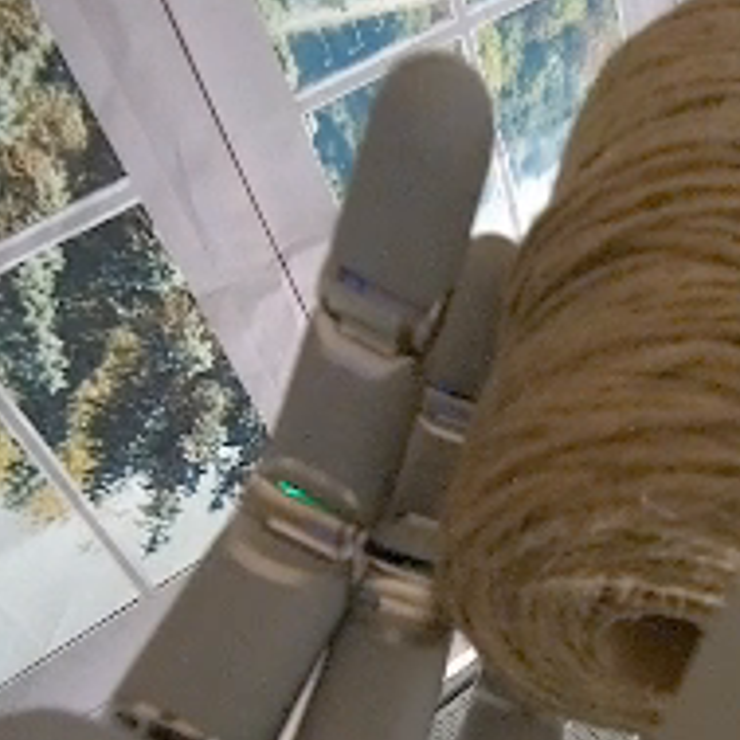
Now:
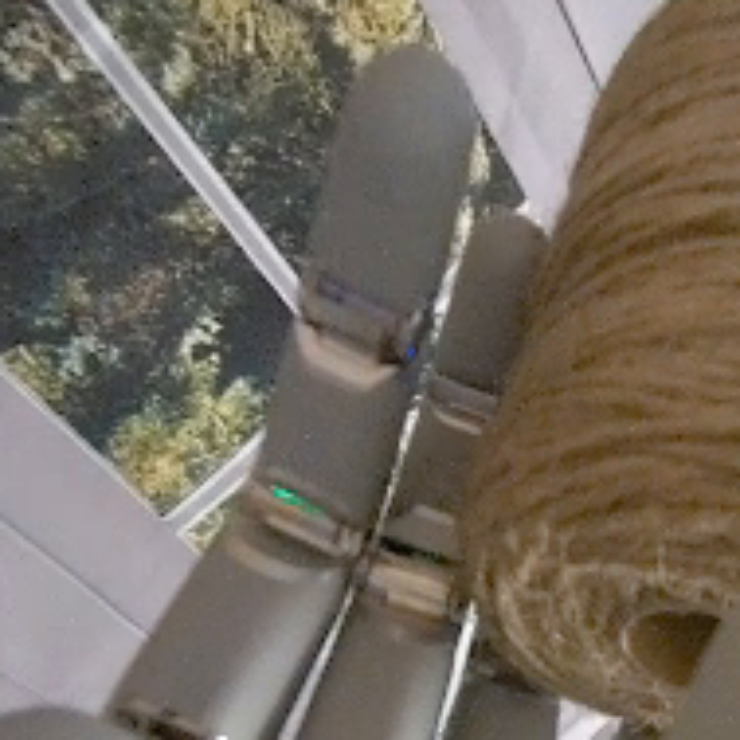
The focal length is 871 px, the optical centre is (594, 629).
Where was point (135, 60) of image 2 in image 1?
out of view
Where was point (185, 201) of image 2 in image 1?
out of view
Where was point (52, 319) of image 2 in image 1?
out of view
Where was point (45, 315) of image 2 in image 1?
out of view
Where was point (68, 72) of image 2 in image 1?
out of view
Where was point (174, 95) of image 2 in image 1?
out of view
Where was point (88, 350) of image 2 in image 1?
out of view
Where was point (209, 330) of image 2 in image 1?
out of view
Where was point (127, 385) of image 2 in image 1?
out of view
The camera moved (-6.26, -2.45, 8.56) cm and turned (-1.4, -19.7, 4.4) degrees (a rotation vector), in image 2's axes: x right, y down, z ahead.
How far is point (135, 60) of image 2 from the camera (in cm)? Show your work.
Same point in image 1: out of view, so can't triangulate
Depth ~ 34.8 cm
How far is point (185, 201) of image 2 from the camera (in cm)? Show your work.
Same point in image 1: out of view, so can't triangulate
Depth ~ 37.6 cm
